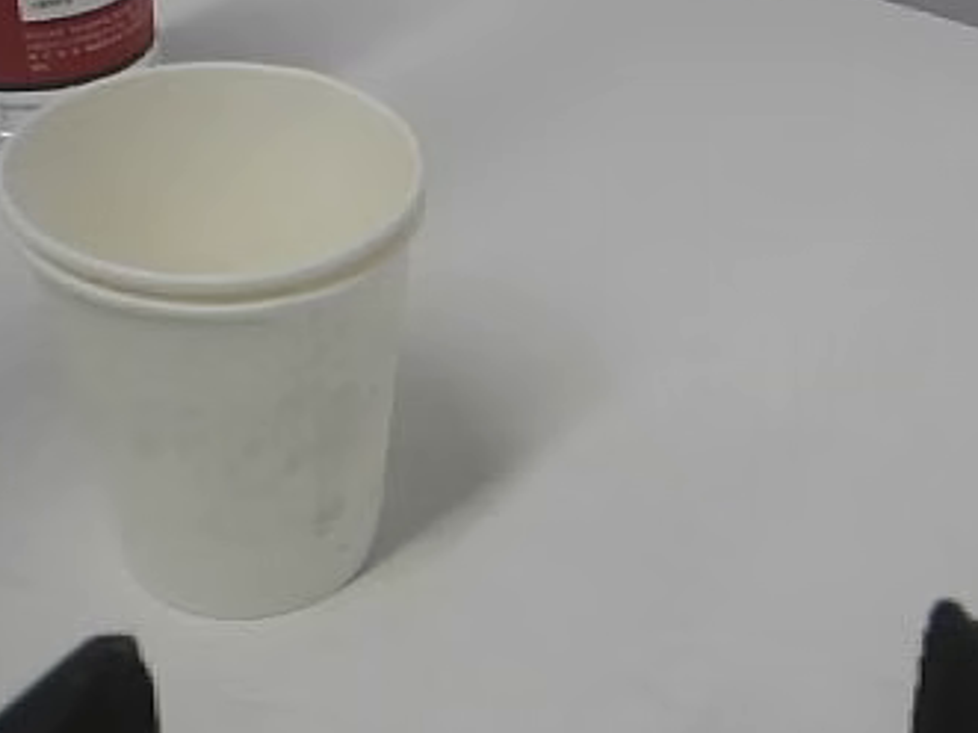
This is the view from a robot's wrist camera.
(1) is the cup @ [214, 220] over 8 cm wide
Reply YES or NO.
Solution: NO
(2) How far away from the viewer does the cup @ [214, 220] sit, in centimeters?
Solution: I'd estimate 28.6 cm.
